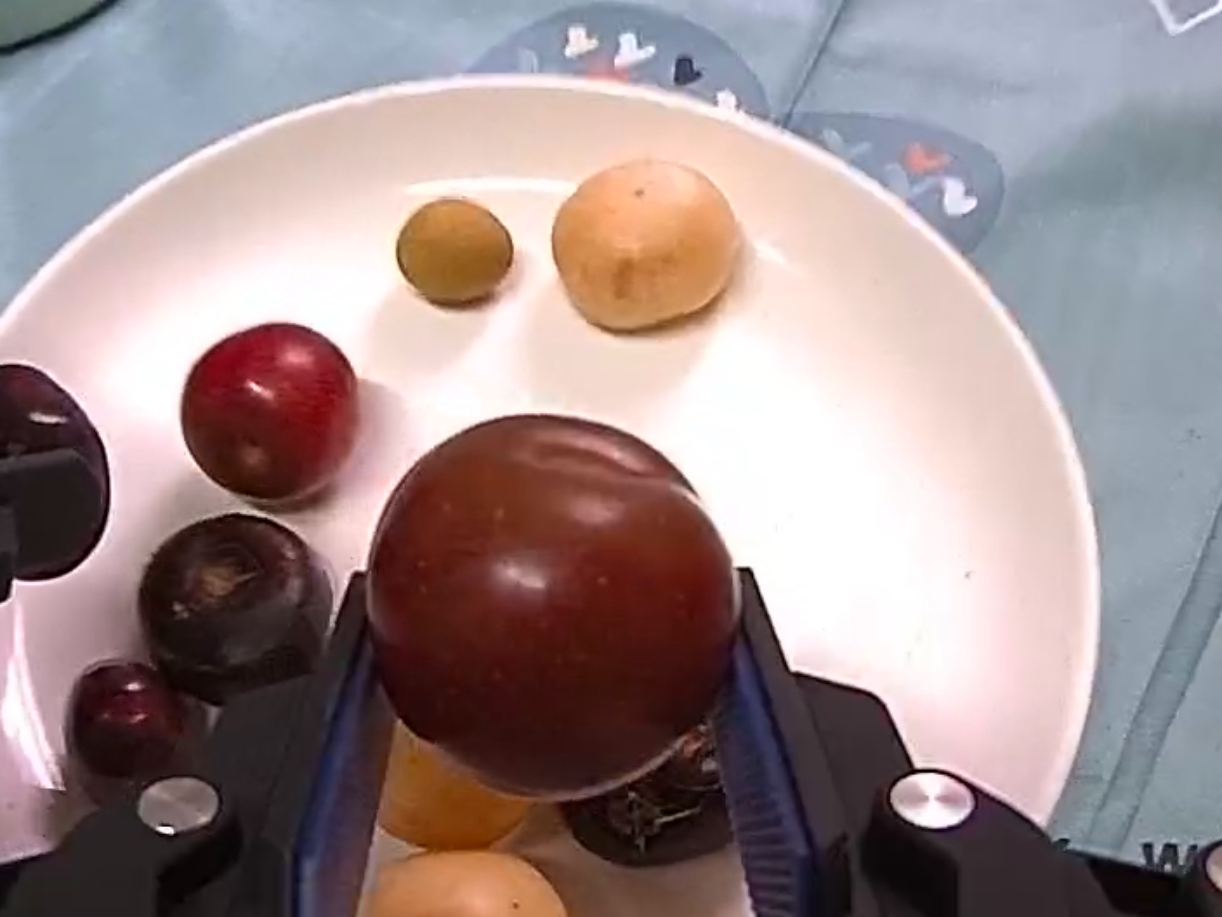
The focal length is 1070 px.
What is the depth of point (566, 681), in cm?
9.6
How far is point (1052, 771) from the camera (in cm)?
16.6
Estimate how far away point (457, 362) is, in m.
0.263
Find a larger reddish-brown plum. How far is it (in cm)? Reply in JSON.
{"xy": [554, 601], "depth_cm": 9.6}
